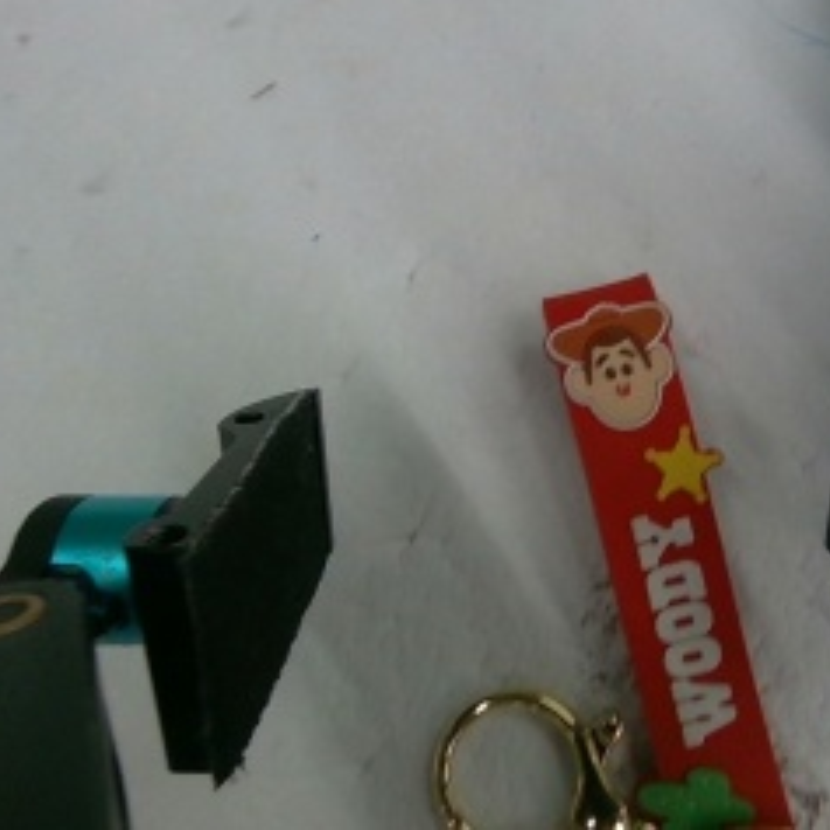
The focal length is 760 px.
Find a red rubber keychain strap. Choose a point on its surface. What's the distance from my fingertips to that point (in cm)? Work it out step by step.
Where the fingertips would meet: at (560, 453), depth ~ 11.2 cm
Red rubber keychain strap: at (646, 460), depth ~ 10.4 cm
Forward = object depth - fingertip depth = 10.4 - 11.2 = -0.8 cm
Right of the fingertips ~ 1.1 cm
Down from the fingertips ~ 0.1 cm
Total distance = sqrt(forward**2 + right**2 + down**2) = sqrt((-0.8)**2 + 1.1**2 + 0.1**2) = 1.4 cm
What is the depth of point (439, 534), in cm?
11.5
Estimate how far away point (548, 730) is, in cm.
11.0
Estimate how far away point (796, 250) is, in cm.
12.4
